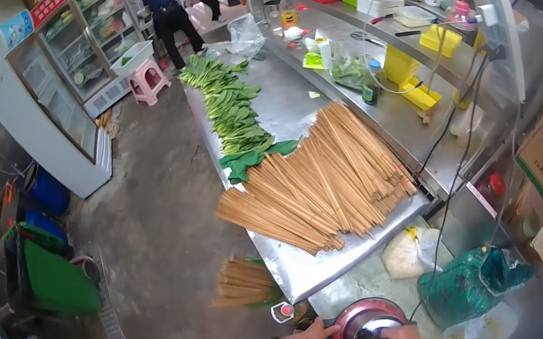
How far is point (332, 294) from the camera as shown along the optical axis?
0.729 m

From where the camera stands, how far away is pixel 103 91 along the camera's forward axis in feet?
7.593

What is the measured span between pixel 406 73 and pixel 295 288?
3.039 ft

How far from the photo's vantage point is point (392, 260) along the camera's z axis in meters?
0.689

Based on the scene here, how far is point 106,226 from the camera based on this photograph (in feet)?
5.579

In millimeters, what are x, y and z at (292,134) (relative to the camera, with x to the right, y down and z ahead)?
(90, -149, 995)

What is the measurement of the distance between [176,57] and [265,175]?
8.913 feet

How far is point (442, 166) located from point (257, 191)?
729mm

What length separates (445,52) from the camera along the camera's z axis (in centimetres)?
47.8

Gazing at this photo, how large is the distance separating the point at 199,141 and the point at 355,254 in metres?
1.718

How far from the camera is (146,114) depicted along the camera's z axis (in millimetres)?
2371

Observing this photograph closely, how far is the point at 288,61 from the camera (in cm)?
125.4

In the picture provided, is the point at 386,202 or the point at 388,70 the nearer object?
the point at 386,202

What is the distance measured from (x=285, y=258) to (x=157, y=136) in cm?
192.8

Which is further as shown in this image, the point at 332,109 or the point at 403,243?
the point at 332,109

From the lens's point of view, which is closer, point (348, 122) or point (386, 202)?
point (386, 202)

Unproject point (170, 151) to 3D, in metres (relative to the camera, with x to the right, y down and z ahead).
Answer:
(-0.927, -0.151, 1.994)

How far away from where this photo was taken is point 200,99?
4.048ft

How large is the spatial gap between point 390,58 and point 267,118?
630 millimetres

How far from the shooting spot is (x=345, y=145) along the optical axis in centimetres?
79.8

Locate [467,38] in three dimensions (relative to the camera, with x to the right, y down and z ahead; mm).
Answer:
(1976, -1337, 1452)
